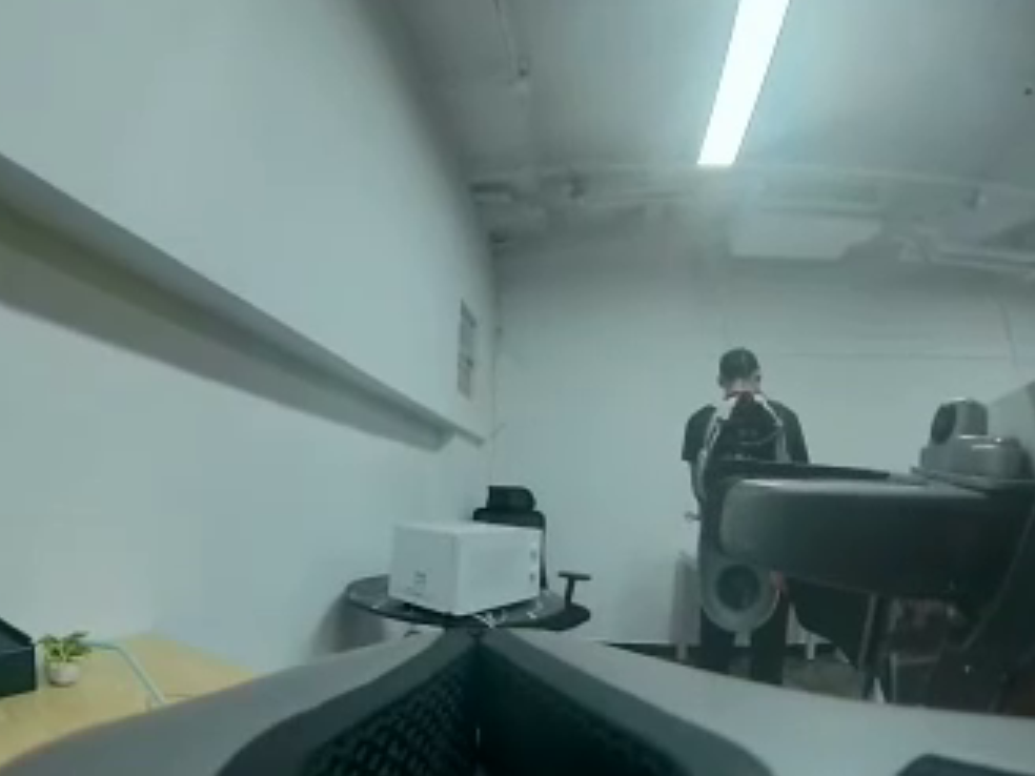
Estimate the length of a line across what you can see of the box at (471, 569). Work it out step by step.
True size ≈ 48.3 cm
Endpoints: (392, 569), (538, 569)
Apparent size = 538 - 392 = 146 px
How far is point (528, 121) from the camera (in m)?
2.400
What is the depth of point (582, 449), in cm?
323.0
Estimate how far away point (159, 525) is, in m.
0.926
